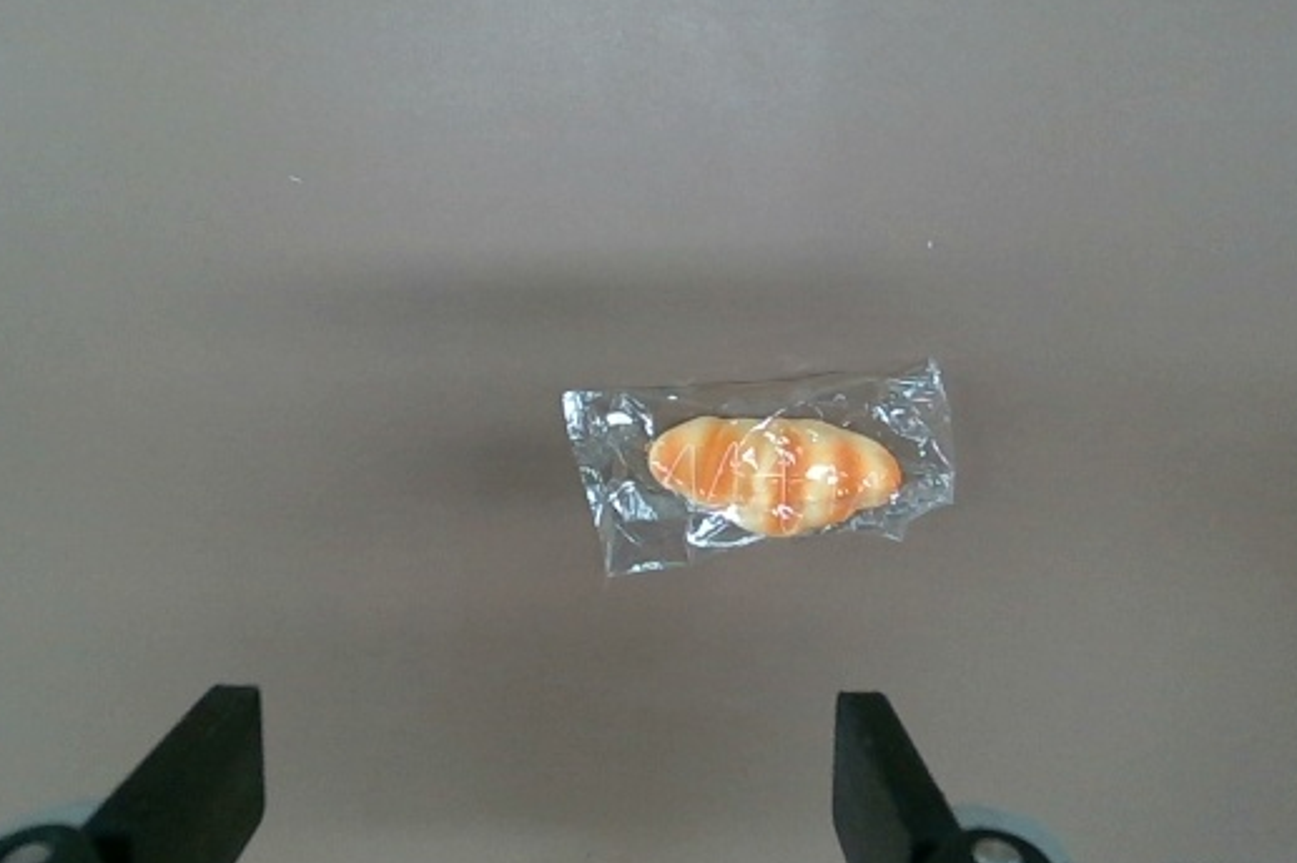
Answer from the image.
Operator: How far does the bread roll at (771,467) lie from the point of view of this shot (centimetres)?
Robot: 50.0
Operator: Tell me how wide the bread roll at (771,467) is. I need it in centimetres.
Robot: 6.2
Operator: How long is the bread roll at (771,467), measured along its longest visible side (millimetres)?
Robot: 129
